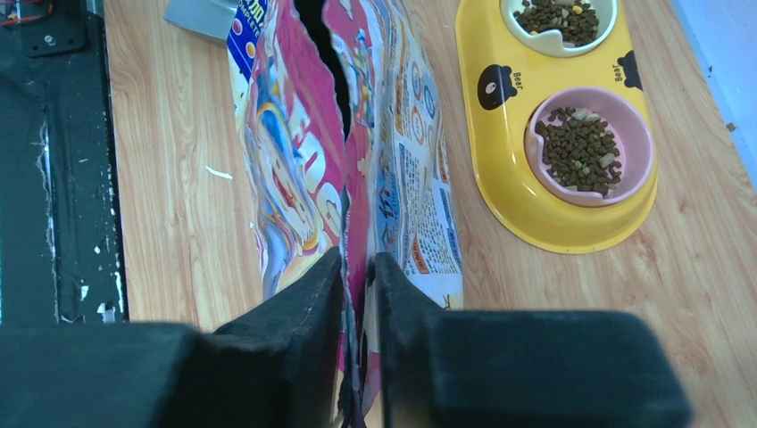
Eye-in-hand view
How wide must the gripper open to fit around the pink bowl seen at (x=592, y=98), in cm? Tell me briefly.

Something like 12.9 centimeters.

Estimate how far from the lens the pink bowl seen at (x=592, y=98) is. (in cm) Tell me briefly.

Approximately 40.6 centimeters.

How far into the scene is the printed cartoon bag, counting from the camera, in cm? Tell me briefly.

About 15.9 centimeters.

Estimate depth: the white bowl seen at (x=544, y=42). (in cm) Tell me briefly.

Its depth is about 40.5 centimeters.

